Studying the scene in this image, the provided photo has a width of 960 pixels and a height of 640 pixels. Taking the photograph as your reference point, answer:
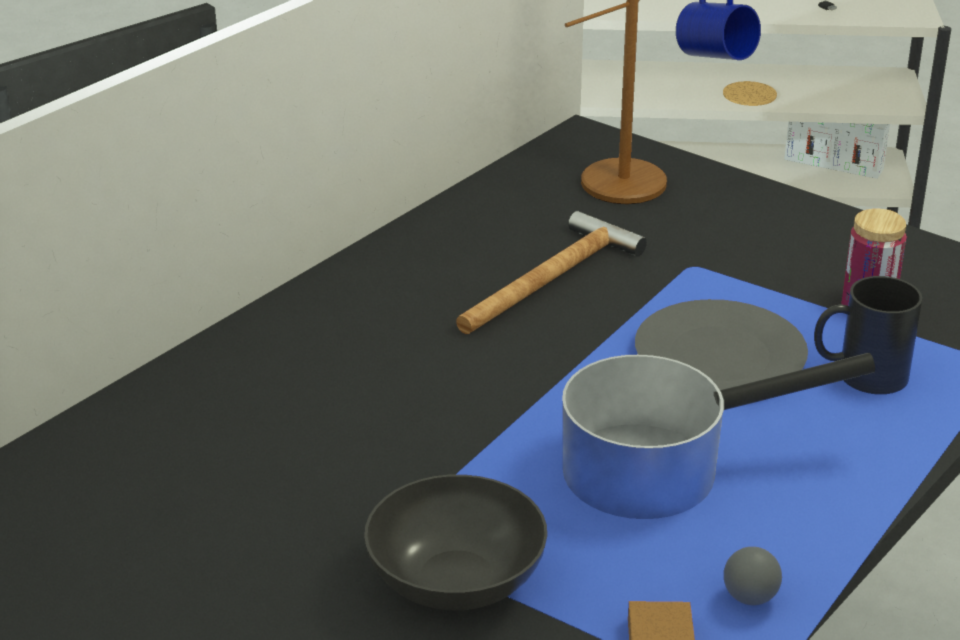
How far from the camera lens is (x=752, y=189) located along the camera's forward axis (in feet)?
7.730

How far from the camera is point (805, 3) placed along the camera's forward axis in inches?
111.94

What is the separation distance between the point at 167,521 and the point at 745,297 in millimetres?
796

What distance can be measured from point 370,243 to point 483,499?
61.4 cm

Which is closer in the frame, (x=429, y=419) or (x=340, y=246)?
(x=429, y=419)

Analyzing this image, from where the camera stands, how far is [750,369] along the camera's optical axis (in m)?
1.968

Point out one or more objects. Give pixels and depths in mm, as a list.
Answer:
- plate [724, 340]: 2020 mm
- ball [752, 575]: 1596 mm

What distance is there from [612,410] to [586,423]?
0.035m

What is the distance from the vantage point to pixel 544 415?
6.227ft

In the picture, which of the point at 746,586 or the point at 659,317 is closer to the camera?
the point at 746,586

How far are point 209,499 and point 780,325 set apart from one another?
28.63 inches

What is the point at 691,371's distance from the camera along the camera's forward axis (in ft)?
5.939

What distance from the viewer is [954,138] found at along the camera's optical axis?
4236 mm

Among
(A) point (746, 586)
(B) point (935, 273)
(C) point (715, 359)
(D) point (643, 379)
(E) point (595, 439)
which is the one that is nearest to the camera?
(A) point (746, 586)

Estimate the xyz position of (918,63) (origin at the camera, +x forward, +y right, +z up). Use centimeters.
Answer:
(299.3, 78.8, 46.1)

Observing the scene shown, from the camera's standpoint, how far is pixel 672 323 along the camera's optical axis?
2.041 m

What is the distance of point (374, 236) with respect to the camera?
224.8 centimetres

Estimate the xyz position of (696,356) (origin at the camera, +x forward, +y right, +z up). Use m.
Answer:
(1.991, 0.259, -0.044)
